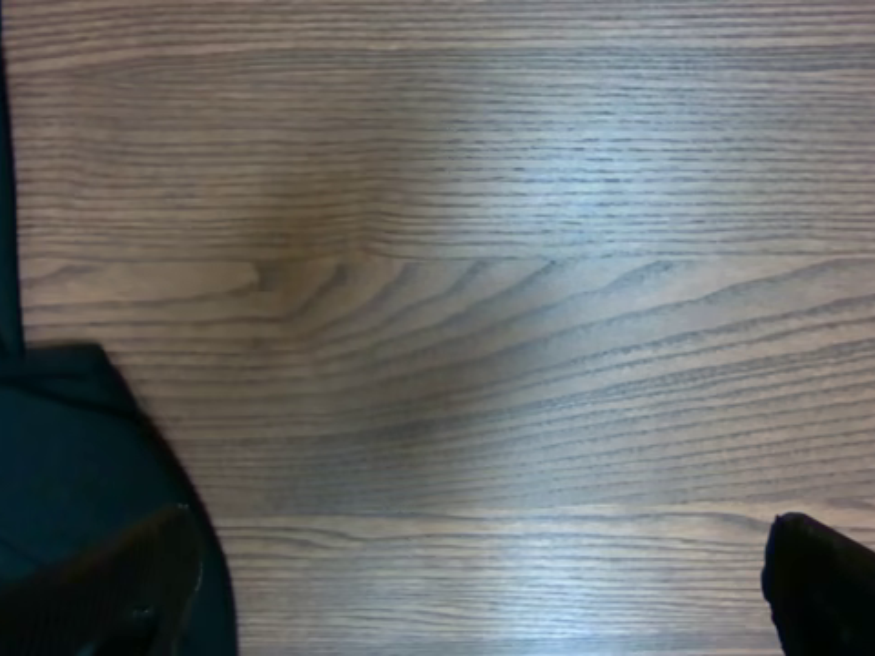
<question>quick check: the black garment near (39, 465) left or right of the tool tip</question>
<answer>left</answer>
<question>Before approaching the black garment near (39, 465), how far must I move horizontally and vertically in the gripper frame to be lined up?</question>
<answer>20.1 centimetres to the left, then 9.9 centimetres down</answer>
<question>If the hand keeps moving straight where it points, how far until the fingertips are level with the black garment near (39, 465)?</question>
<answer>13.9 centimetres</answer>
